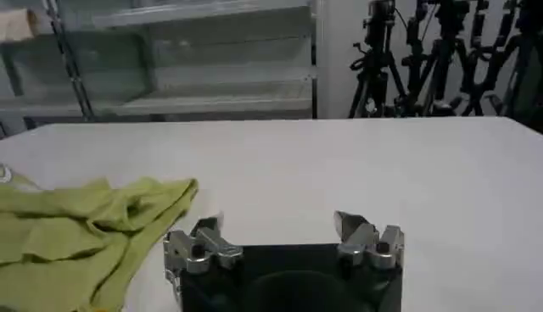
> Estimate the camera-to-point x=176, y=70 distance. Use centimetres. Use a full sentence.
Point x=176, y=70 appears at a camera distance of 151.7cm.
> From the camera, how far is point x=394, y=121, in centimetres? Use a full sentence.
Point x=394, y=121 sits 60.1cm from the camera.
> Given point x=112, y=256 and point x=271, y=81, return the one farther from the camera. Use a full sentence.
Between point x=112, y=256 and point x=271, y=81, the more distant from the lens is point x=271, y=81.
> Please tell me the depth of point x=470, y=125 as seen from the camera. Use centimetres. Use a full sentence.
The range from the camera to point x=470, y=125 is 54.2cm.
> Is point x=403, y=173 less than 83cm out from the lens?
Yep
